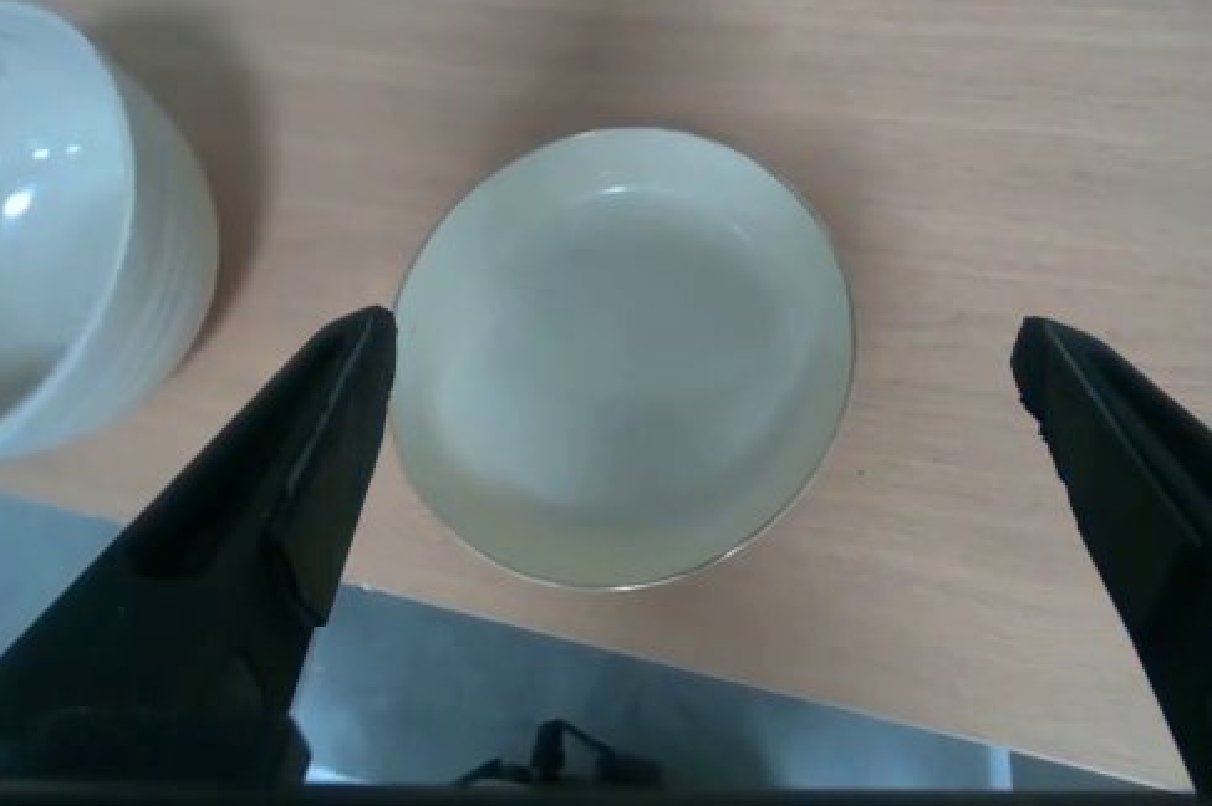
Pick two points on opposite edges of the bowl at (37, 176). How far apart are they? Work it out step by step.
True size ≈ 14.9 cm
Edges: (37, 8), (37, 449)
Apparent size = 449 − 8 = 441 px
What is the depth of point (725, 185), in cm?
27.6
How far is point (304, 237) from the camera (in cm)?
32.5
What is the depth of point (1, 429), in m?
0.240
